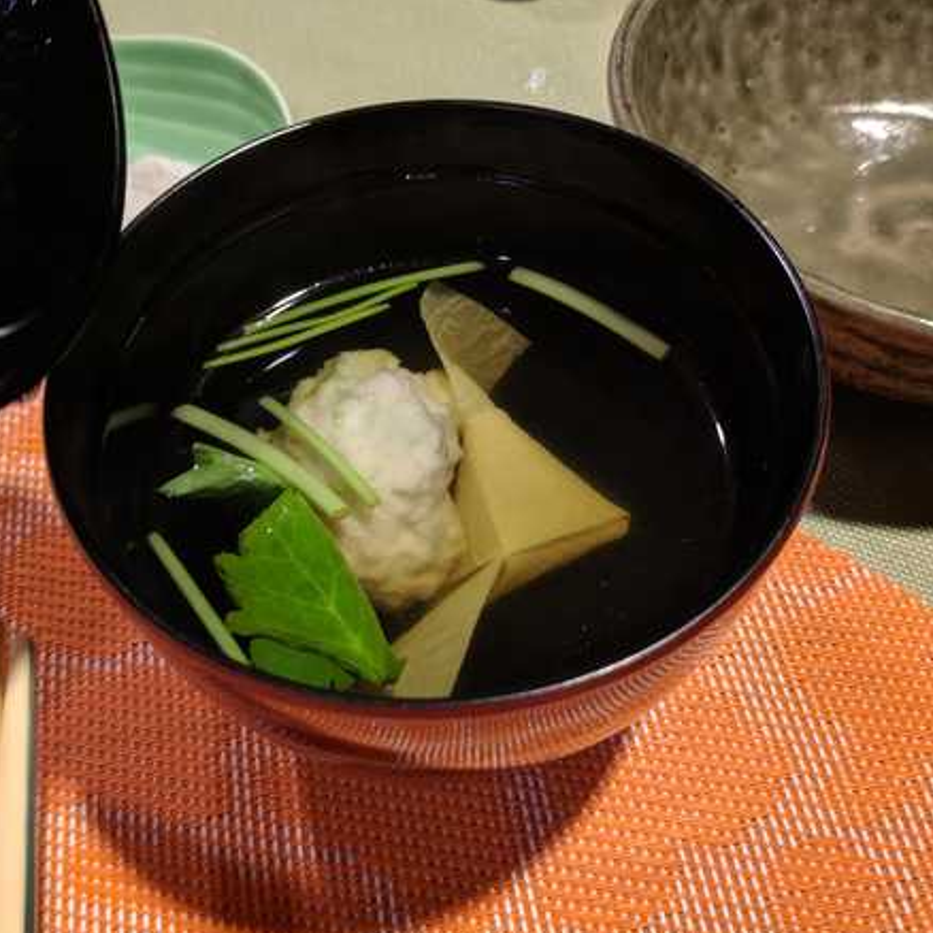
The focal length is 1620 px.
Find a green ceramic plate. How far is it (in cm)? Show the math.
Position in the image: (192, 99)
Edges: (120, 84), (290, 118)
Apparent size = sqrt((290 - 120)^2 + (118 - 84)^2) = 173 px
True size: about 3.4 cm
Depth = focal length * true size / apparent size = 1620 * 3.4 / 173 = 31.8 cm
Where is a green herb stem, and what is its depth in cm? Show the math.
Position in the image: (363, 292)
Edges: (243, 326), (484, 265)
Apparent size = sqrt((484 - 243)^2 + (326 - 265)^2) = 249 px
True size: about 3.8 cm
Depth = focal length * true size / apparent size = 1620 * 3.8 / 249 = 24.7 cm
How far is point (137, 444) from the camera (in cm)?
22.6
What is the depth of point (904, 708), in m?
0.216
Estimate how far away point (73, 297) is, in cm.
19.4
